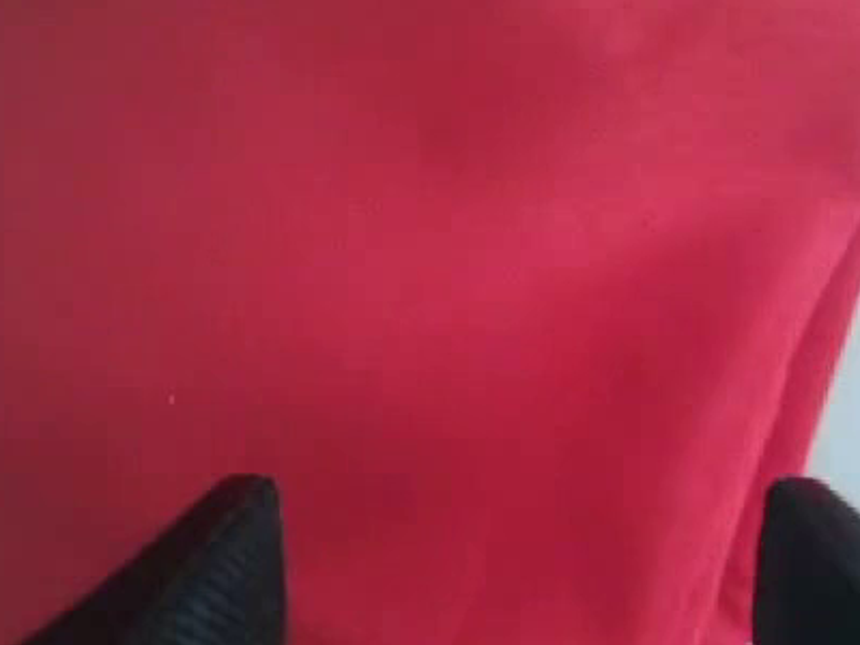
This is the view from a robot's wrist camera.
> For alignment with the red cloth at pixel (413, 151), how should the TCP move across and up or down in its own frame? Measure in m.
Left: 0.017 m, up: 0.032 m
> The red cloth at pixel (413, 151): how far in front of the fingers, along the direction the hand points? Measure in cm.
6.0 cm
